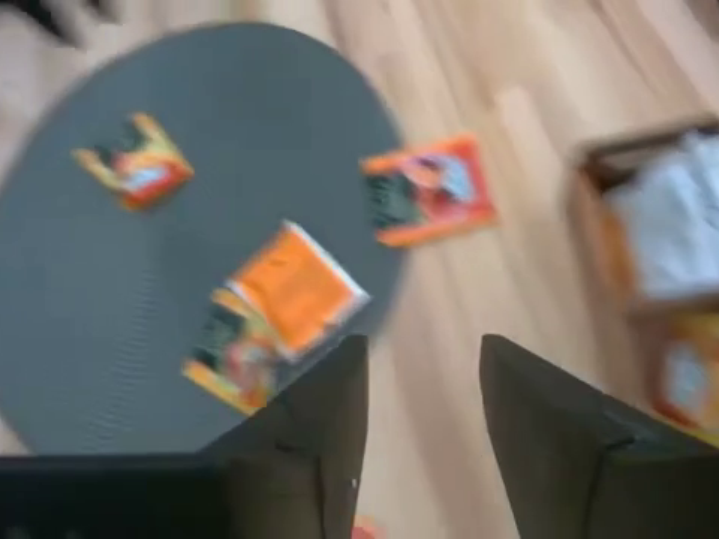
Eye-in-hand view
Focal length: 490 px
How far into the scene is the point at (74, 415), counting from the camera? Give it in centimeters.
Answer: 35.4 cm
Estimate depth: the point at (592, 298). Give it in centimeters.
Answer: 27.8 cm
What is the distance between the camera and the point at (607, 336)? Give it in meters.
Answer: 0.268 m
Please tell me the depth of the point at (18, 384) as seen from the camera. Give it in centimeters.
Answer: 37.5 cm
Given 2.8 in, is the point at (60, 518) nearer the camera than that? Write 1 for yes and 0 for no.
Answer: 1
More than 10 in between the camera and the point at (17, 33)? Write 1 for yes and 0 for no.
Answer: 1
